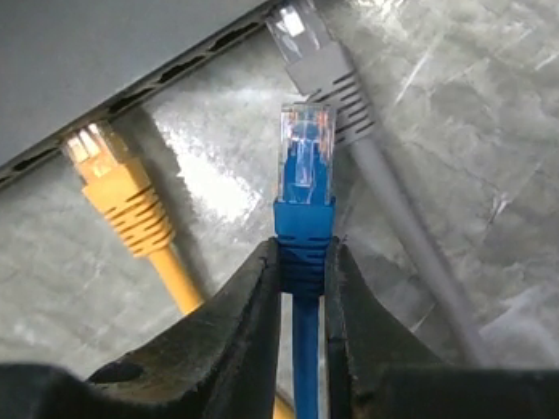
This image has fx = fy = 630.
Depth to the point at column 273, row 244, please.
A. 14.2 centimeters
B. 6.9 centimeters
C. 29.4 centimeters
A
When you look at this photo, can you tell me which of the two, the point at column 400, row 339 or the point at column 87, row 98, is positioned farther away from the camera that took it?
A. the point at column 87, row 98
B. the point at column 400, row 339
A
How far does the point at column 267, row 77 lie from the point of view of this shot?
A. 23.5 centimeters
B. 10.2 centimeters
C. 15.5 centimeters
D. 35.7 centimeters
C
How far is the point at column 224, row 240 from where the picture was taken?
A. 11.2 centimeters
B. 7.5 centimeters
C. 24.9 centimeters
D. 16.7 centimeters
D
